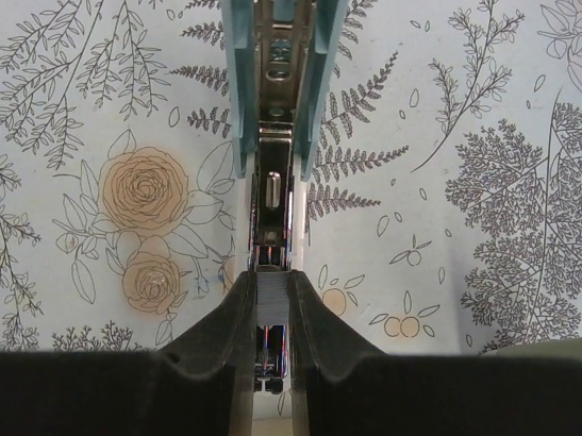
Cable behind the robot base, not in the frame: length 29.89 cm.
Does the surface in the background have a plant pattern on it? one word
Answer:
Yes
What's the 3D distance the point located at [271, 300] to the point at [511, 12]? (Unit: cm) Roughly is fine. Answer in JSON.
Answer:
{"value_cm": 17}
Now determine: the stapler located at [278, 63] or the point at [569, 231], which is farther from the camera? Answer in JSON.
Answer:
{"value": "point at [569, 231]"}
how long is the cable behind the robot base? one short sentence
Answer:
The cable behind the robot base is 29.89 cm long.
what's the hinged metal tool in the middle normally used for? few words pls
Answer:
fastening sheets of paper together
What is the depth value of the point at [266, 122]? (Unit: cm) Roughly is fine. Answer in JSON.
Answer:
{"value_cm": 15}
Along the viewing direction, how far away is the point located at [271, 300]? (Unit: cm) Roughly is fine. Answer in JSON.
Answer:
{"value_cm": 15}
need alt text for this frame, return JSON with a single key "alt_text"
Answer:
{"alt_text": "Dark gripper fingers in front of an open stapler on a white surface with fern and flower line drawings"}
